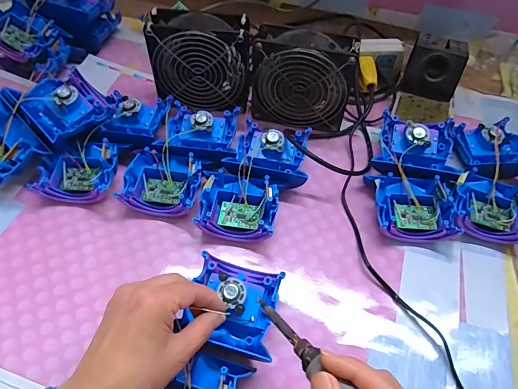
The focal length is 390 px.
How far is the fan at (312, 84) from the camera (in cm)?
49.2
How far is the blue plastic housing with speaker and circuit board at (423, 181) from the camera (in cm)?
45.6
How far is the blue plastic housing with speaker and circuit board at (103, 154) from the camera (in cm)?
46.9
